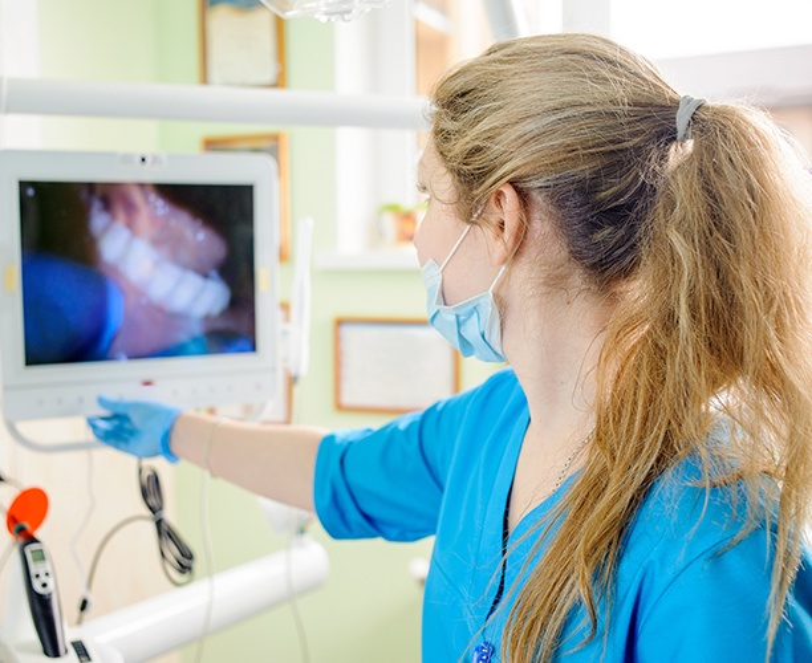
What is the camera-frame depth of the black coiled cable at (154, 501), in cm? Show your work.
Edges: (141, 461), (178, 586)
Physical span parallel to the image plane ≈ 19.3 cm
Span in the image = √((178 − 141)² + (586 − 461)²) = 130 px
Focal length ≈ 930 px
Depth = focal length × physical span ÷ span in the image = 930 × 19.3 ÷ 130 = 138.1 cm
